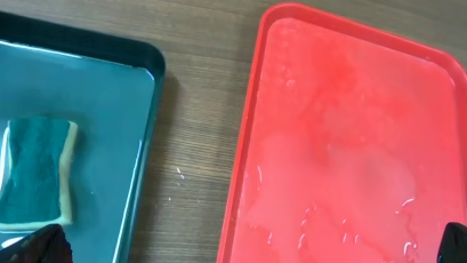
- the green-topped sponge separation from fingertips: 10.4 in
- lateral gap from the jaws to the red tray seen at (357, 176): 4.5 in right
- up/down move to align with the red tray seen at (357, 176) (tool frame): 6.7 in down
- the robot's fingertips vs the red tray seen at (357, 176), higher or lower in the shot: lower
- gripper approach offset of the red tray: 10.5 in
